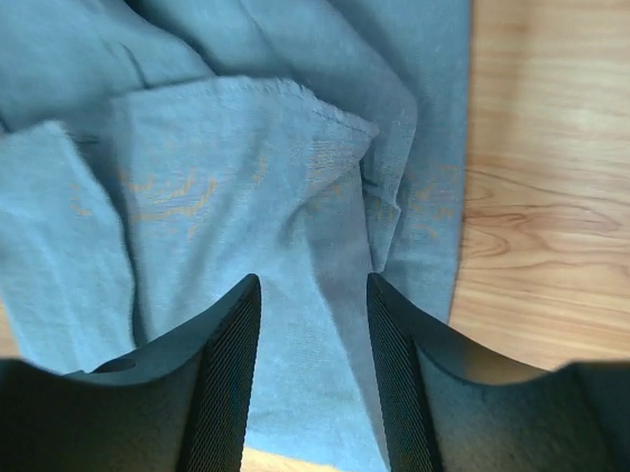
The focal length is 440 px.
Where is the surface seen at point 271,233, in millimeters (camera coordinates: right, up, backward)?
(-17, 1, -175)

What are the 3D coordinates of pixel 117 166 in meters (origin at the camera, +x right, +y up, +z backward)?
(-0.085, 0.030, -0.185)

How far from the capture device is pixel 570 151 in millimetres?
149

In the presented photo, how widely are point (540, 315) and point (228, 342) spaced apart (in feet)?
0.464

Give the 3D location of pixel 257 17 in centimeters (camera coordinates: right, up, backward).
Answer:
(-2.0, 7.8, -15.2)

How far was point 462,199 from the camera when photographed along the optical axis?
166 millimetres

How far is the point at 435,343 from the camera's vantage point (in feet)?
0.288

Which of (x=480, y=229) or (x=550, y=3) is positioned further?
(x=480, y=229)

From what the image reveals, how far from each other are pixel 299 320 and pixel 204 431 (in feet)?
0.368

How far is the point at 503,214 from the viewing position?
167 mm

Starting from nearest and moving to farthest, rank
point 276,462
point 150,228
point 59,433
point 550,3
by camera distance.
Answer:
point 59,433, point 550,3, point 150,228, point 276,462

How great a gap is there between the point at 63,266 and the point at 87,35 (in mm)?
114

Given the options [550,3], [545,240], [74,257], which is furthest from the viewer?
[74,257]

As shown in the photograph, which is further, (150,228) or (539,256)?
(150,228)

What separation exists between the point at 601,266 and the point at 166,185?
174 mm

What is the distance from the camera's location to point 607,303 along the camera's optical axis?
16.6cm

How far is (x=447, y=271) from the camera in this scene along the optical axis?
0.182 m

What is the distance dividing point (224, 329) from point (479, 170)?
115 millimetres

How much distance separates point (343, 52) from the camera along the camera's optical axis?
0.148 metres

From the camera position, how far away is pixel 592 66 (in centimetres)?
13.6

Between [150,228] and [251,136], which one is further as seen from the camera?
[150,228]

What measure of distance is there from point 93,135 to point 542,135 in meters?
0.182

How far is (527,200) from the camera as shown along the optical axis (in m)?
0.161
